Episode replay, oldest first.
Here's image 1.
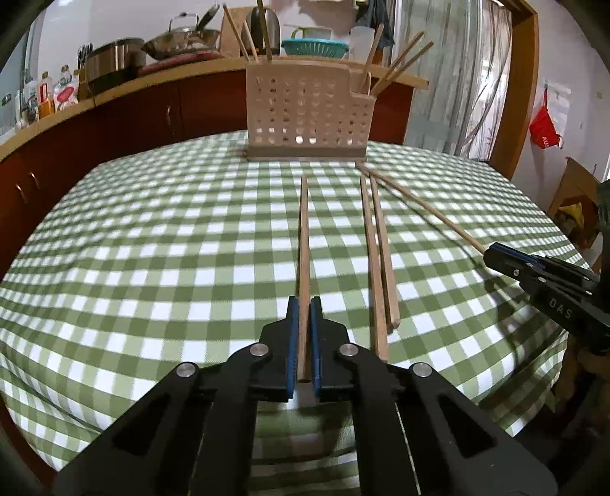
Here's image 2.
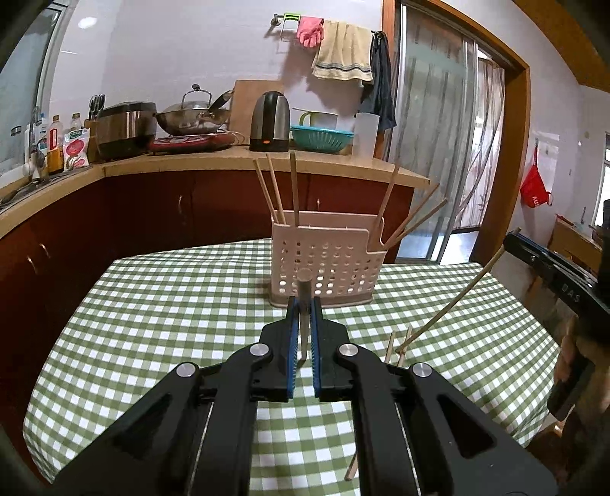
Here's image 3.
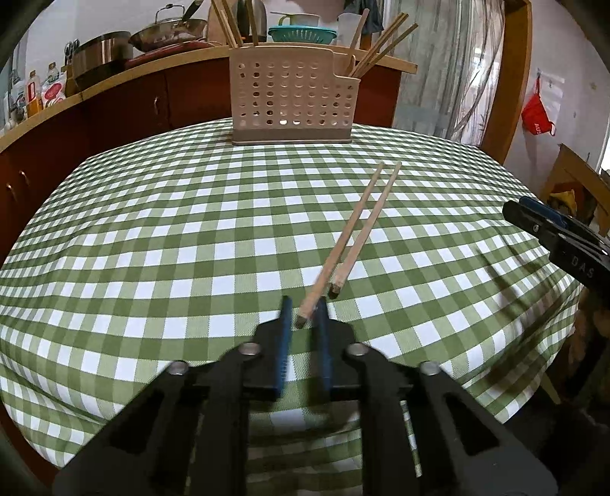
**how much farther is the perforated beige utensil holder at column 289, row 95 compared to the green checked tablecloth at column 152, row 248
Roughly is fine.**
11 cm

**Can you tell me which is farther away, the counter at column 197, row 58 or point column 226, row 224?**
the counter at column 197, row 58

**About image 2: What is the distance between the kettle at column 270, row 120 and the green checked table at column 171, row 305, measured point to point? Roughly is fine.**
65 cm

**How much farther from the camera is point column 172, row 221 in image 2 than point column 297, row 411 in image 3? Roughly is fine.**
60 cm

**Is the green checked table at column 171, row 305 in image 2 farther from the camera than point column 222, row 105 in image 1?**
nope

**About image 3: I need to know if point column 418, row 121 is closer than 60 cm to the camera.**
nope

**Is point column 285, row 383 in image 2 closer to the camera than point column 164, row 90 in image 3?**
yep

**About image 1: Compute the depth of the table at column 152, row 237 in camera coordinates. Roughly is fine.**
18 cm

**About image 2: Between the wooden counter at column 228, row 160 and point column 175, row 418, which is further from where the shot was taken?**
the wooden counter at column 228, row 160

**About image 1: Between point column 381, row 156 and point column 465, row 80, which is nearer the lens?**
point column 381, row 156

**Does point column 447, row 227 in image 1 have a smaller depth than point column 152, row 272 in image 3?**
nope

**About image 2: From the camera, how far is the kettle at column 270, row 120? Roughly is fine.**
71 cm

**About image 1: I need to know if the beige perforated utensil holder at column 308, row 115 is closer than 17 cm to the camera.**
nope

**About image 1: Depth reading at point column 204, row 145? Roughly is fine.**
38 cm

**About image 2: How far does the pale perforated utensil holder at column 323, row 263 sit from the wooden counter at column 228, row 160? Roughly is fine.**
45 cm

